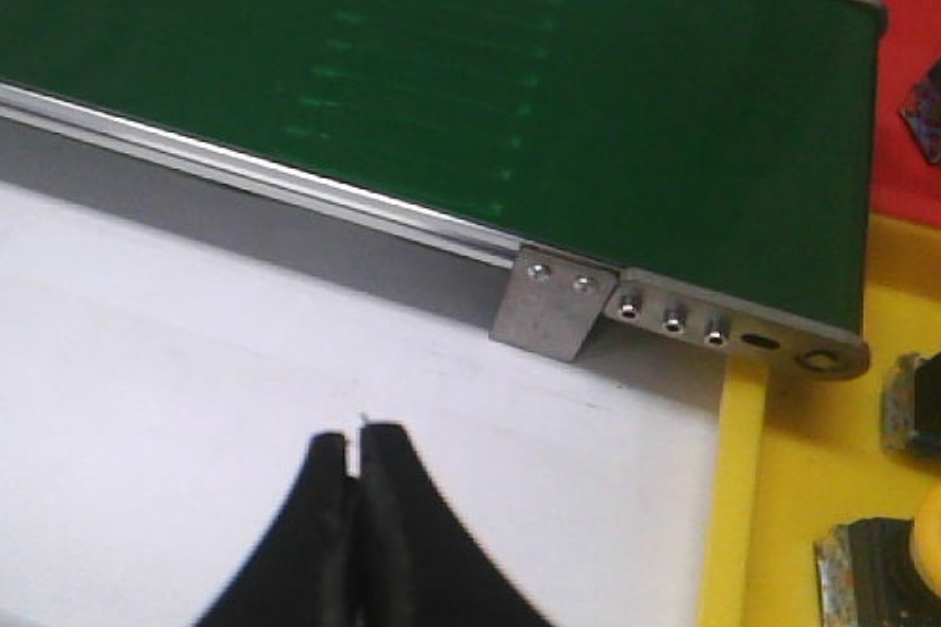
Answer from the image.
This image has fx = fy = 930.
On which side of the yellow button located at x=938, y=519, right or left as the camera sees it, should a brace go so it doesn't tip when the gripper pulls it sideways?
Left
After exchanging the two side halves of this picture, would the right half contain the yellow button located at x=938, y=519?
No
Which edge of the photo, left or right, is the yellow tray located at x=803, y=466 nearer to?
Right
